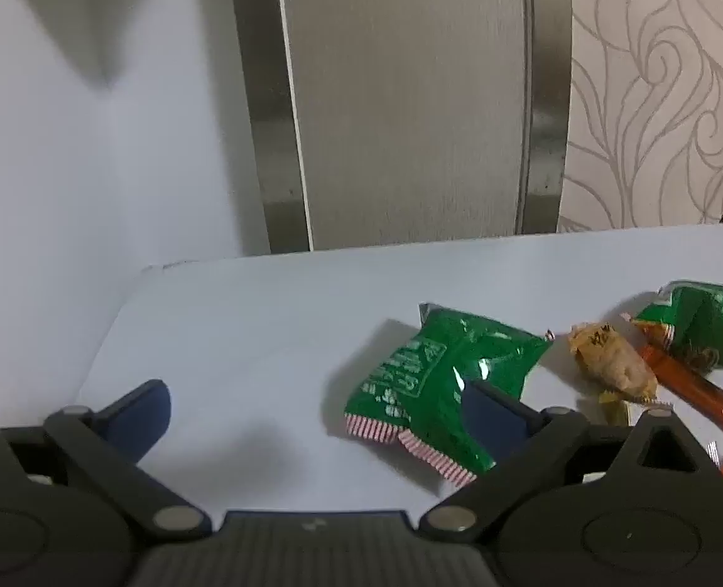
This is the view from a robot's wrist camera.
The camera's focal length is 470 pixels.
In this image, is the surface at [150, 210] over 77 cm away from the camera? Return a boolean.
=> False
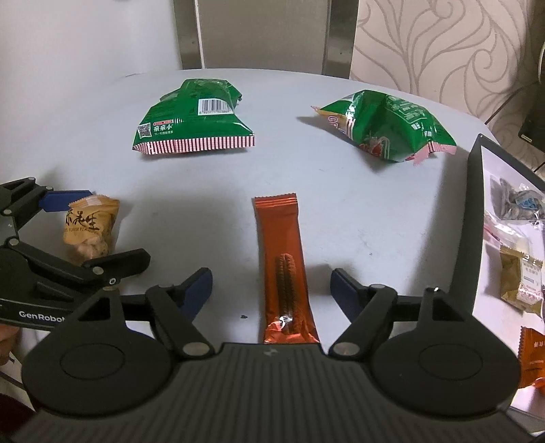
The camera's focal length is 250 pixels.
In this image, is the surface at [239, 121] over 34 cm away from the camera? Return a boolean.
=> False
